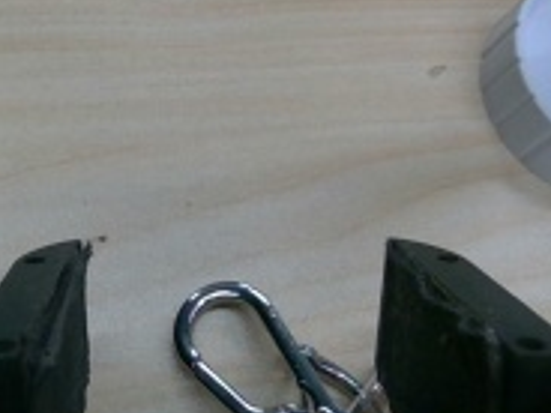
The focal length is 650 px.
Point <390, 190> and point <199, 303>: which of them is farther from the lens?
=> Point <390, 190>.
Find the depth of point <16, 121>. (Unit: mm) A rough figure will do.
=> 145 millimetres.
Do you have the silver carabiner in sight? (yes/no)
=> Yes.
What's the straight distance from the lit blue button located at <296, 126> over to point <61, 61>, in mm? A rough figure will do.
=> I can't tell, because I don't see any lit blue button.
